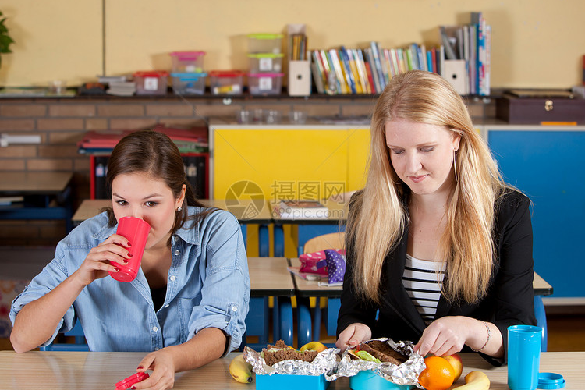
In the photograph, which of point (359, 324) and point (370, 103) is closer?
point (359, 324)

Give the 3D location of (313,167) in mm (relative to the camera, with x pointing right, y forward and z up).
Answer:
(113, 3991, 151)

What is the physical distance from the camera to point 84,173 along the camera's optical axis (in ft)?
14.4

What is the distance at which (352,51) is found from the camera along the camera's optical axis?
4162mm

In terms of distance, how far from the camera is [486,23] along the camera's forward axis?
4328mm

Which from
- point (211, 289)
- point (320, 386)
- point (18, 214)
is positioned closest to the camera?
point (320, 386)

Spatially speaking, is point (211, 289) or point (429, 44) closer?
point (211, 289)

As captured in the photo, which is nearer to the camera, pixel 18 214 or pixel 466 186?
pixel 466 186

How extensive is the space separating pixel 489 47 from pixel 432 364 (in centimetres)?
310

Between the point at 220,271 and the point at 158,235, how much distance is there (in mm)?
176

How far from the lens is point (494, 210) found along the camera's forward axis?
171 centimetres

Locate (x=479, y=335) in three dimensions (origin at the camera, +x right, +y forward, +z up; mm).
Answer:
(395, 1547, -296)

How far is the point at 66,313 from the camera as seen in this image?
5.83 feet

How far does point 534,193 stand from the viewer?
13.4 ft

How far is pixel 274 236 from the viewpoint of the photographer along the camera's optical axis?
329cm

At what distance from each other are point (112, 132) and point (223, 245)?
2.61m

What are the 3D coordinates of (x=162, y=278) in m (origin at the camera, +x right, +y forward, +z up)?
(-0.33, 1.86, -0.21)

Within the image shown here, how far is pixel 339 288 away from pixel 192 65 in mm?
2219

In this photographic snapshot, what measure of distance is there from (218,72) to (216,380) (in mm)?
2929

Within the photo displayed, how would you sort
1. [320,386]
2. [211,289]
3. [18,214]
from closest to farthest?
[320,386] < [211,289] < [18,214]

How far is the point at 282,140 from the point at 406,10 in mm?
1160

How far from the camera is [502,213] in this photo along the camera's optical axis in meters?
1.69

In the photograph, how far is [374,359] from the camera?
1482 millimetres
